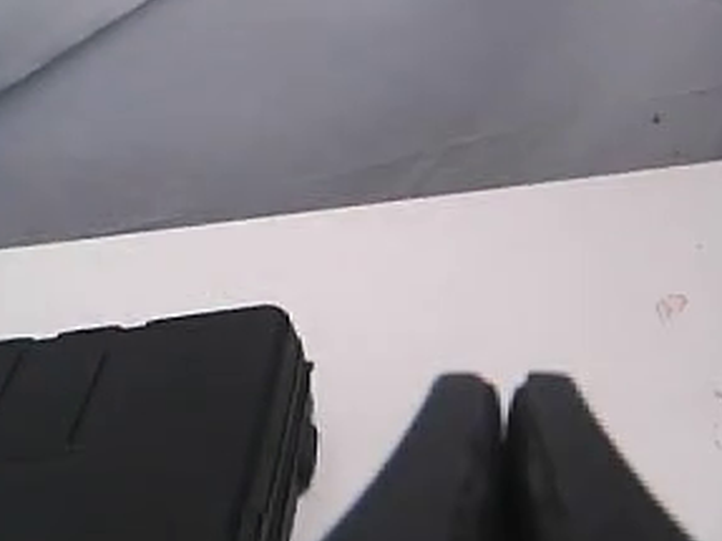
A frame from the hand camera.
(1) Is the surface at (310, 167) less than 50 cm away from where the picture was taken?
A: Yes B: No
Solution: B
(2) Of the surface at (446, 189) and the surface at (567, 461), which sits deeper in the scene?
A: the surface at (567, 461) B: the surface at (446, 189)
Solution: B
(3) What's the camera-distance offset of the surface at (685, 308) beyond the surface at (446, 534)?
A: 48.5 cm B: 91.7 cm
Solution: A
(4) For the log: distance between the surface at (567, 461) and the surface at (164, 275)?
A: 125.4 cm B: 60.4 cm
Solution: B
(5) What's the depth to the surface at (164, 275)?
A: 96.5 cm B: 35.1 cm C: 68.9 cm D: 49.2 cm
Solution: C
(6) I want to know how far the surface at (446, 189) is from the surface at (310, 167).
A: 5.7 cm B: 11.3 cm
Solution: B
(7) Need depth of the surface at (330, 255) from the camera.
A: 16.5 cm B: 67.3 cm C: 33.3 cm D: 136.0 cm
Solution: B
